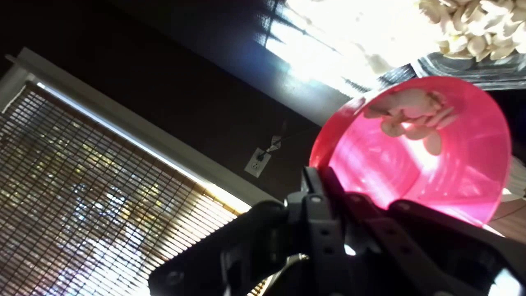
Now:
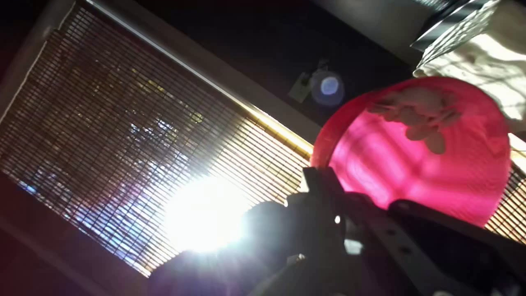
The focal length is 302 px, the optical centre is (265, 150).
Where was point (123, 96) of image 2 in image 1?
[69, 179]
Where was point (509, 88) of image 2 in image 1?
hidden
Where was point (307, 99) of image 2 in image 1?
[263, 173]
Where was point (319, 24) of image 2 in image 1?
[270, 104]
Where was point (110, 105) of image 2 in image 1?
[55, 189]
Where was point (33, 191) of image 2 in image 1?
out of view
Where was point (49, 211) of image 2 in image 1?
out of view
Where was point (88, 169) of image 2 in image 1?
[21, 264]
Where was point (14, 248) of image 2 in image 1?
out of view
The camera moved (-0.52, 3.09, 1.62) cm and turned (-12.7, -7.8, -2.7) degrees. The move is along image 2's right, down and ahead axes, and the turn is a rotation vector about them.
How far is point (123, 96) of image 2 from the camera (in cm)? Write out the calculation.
In image 1: (69, 179)
Lens distortion: small
With the camera's turn undone = (69, 179) rotated by (12.7, 7.8, 2.7) degrees = (123, 104)
Parallax in y = 104 - 96 = 8 px, too small to triangulate
Depth ≈ 130.7 cm
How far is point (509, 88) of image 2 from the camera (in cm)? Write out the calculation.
In image 1: hidden, so can't triangulate
Depth ≈ 36.2 cm
